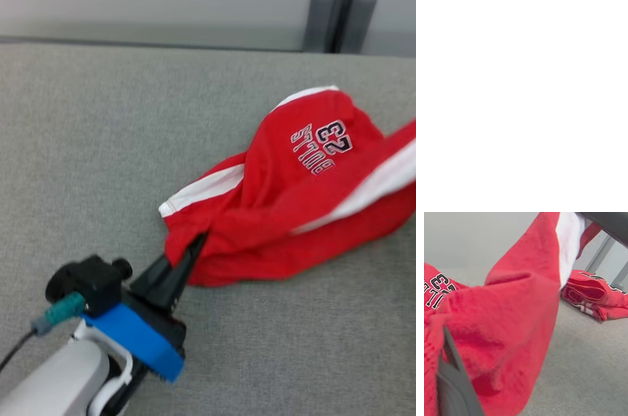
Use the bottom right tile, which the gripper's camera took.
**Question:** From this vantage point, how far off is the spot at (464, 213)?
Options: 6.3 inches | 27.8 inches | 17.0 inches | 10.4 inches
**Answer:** 27.8 inches

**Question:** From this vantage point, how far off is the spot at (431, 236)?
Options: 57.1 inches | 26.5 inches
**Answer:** 26.5 inches

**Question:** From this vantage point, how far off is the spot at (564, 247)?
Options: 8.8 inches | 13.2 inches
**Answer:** 8.8 inches

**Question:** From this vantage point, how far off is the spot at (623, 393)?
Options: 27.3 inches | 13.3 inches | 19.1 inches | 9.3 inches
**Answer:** 13.3 inches

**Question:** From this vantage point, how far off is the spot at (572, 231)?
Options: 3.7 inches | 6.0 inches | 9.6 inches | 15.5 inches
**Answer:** 9.6 inches

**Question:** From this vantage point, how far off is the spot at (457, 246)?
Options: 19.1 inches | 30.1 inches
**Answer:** 30.1 inches

